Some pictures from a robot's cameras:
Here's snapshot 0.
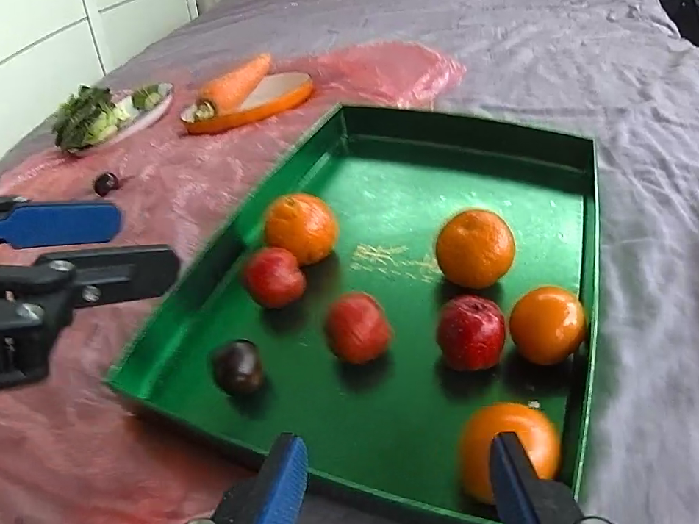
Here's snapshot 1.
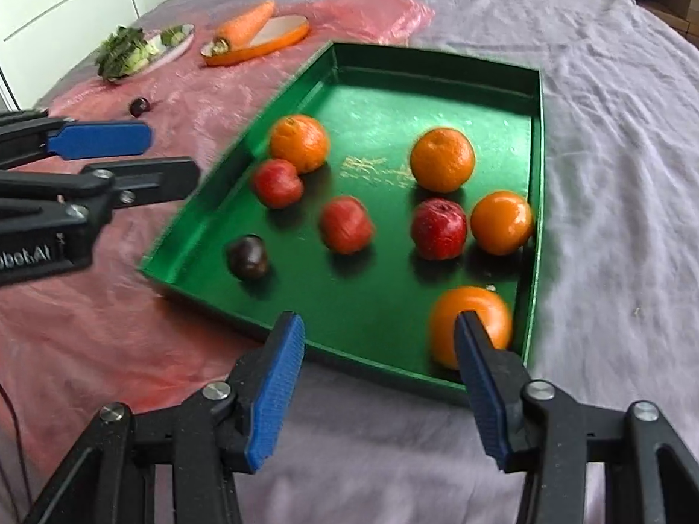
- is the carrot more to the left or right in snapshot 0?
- left
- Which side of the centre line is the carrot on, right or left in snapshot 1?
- left
